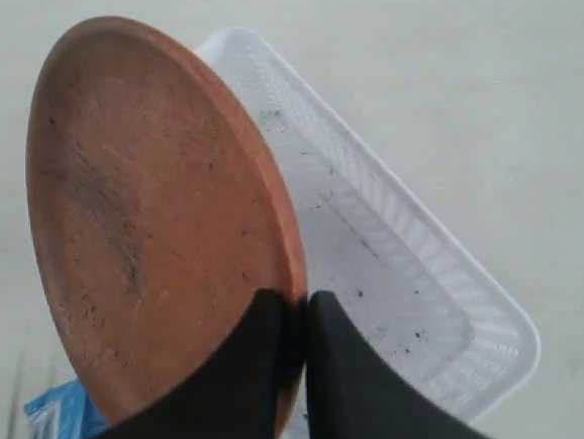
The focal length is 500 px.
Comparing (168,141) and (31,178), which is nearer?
(168,141)

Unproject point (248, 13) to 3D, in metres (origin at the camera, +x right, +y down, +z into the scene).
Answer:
(-0.032, -0.148, 0.355)

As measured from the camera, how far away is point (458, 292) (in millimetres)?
295

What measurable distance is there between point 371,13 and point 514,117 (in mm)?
117

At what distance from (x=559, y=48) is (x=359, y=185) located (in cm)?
14.8

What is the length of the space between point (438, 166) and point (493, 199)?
0.124ft

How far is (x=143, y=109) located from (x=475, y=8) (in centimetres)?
26.0

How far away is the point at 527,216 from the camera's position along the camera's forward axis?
0.297m

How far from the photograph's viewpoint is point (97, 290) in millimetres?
190

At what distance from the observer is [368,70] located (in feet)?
1.085

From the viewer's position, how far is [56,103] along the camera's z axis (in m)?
0.181

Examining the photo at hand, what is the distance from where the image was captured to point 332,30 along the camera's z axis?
0.340 metres

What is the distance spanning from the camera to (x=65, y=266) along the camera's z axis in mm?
203

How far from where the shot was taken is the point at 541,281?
291 mm

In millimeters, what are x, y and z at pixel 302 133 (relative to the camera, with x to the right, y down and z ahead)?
(7, -58, 333)

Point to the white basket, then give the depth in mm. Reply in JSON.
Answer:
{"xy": [413, 271], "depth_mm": 302}

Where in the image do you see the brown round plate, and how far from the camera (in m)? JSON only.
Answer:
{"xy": [152, 211], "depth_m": 0.161}

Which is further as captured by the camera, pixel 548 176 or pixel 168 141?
pixel 548 176

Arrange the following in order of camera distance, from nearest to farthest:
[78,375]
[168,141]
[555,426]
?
[168,141], [78,375], [555,426]
